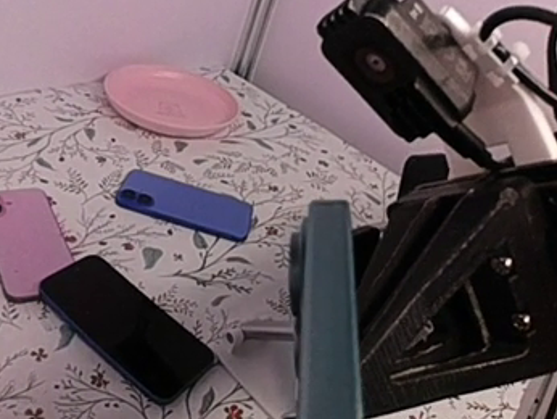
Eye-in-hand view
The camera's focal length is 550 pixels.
The spot at (495, 100) has a depth from the camera of 179 mm.
The phone at (329, 355) has a depth from the camera of 75 mm.
The spot at (486, 147) has a depth from the camera of 185 mm.
The spot at (554, 318) has a depth from the camera of 168 mm.
The spot at (58, 102) has a depth from the camera of 696 mm.
The spot at (248, 199) has a depth from the camera of 648 mm.
Comparing how far the spot at (309, 89) and the spot at (113, 168) are from the camera, the farther is the spot at (309, 89).
